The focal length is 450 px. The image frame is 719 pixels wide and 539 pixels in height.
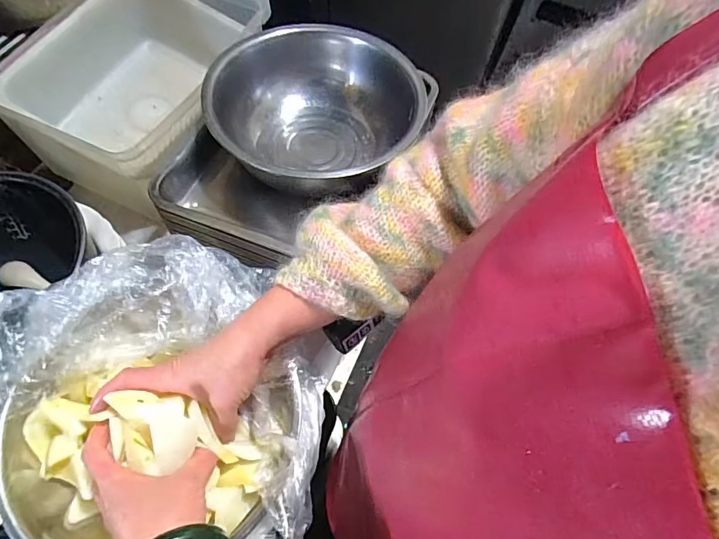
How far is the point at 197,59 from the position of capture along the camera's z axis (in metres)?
0.82

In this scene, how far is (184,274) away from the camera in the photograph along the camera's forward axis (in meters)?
0.42

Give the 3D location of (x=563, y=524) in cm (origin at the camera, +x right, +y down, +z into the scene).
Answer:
(7.3, 9.2, 16.0)

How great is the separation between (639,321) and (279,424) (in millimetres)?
317

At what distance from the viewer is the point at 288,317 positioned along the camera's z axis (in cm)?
37.2

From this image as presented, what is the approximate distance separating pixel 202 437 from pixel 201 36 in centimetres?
70.0

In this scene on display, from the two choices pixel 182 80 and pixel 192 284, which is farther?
pixel 182 80

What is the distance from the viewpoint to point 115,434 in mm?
363

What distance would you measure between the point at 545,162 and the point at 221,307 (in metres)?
0.31

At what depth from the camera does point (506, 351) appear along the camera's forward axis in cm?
20.9

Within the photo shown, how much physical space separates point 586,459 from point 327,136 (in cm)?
62.4

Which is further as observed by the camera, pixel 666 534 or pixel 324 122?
pixel 324 122

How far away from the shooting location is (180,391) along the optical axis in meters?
0.37

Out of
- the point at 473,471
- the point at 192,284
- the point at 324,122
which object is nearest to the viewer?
the point at 473,471

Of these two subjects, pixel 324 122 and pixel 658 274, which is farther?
pixel 324 122

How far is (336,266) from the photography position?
362mm

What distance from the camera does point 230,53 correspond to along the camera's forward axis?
0.62 metres

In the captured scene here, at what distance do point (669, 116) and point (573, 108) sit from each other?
8.8 cm

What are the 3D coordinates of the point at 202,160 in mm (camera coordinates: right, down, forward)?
(-227, -156, 642)

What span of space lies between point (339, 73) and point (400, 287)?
43.0cm

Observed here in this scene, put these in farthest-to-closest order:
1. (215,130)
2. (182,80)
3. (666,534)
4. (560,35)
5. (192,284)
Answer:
(560,35) > (182,80) > (215,130) > (192,284) > (666,534)

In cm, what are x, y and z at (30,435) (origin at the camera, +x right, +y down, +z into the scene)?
(-30.5, 15.4, 39.7)

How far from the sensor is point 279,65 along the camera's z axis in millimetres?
671
